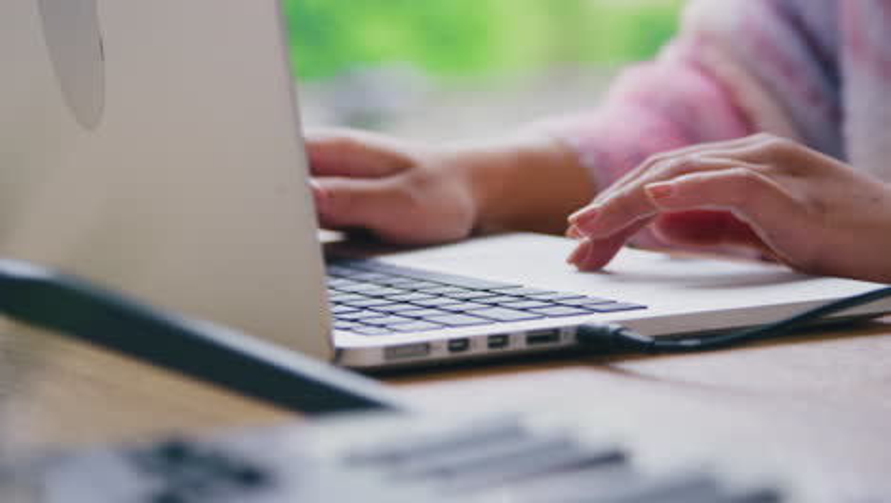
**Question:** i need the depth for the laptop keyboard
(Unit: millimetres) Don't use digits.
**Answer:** six hundred sixty-four millimetres

